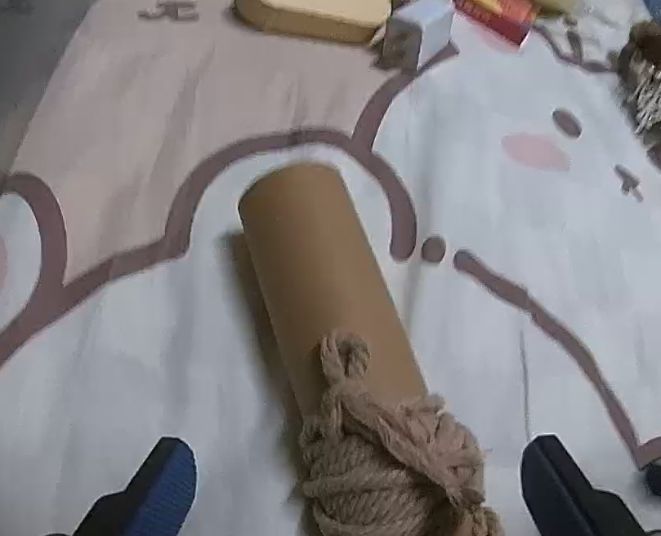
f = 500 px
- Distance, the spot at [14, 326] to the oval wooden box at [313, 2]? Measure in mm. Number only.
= 220
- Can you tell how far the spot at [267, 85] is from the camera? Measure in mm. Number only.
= 244
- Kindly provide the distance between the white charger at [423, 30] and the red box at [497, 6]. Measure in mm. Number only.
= 106
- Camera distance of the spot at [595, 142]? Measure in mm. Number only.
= 267
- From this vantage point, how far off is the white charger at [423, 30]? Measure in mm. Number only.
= 251
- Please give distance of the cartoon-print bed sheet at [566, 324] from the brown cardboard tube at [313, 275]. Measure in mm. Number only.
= 130
